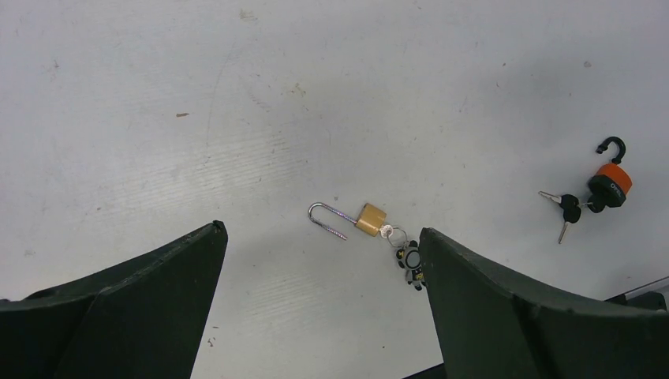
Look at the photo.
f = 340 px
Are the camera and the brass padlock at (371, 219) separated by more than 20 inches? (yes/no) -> no
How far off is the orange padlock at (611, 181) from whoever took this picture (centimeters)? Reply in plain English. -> The orange padlock at (611, 181) appears at a camera distance of 43.6 centimeters.
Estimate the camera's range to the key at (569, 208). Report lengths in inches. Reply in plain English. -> From the lens, the key at (569, 208) is about 17.3 inches away.
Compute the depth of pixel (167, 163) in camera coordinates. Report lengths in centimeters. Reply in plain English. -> Pixel (167, 163) has a depth from the camera of 35.0 centimeters.
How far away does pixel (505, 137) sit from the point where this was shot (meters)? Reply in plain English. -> In camera coordinates, pixel (505, 137) has a depth of 0.432 meters.
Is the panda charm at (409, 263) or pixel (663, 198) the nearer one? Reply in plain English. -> The panda charm at (409, 263) and pixel (663, 198) differ in depth, and the closer of them is the panda charm at (409, 263).
